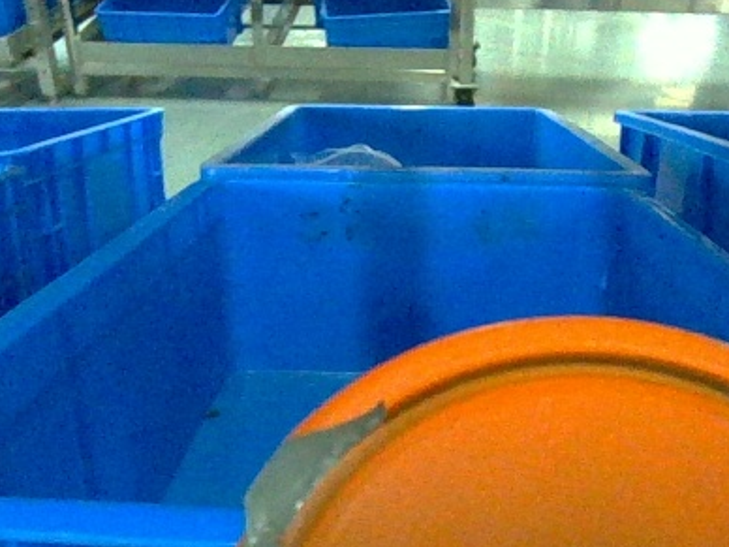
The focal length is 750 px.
<question>Which of these is closer to the viewer: the surface at (262, 286) or the surface at (434, 463)?</question>
<answer>The surface at (434, 463).</answer>
<question>what depth is the surface at (295, 406) at</question>
<answer>Roughly 55.5cm from the viewpoint.</answer>
<question>Check: the surface at (423, 203) nearer than 75cm to camera? Yes or no?</question>
<answer>Yes</answer>
<question>Which one's further back, the surface at (47, 299) or the surface at (14, 164)?</question>
<answer>Farther: the surface at (14, 164)</answer>
<question>In this image, is the surface at (681, 294) over 100cm away from the camera? Yes or no?</question>
<answer>No</answer>
<question>The surface at (434, 463) and the surface at (295, 406): distance?</question>
<answer>About 47.4cm, straight-line.</answer>
<question>How far does the surface at (47, 299) sit from the surface at (681, 294)?</question>
<answer>That's roughly 33.1cm.</answer>
